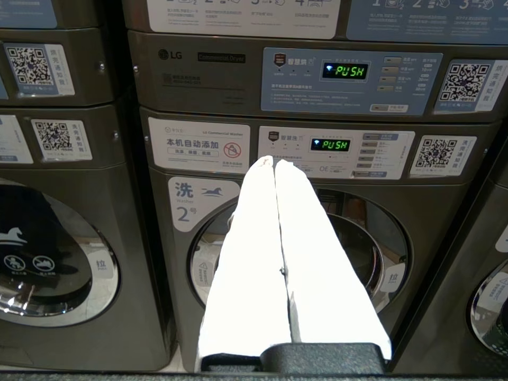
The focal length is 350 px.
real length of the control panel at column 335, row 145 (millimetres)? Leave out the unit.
280

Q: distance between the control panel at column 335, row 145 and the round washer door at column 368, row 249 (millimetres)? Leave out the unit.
307

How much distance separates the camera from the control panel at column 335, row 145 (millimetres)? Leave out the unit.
636

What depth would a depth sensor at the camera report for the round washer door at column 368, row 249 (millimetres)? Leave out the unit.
812

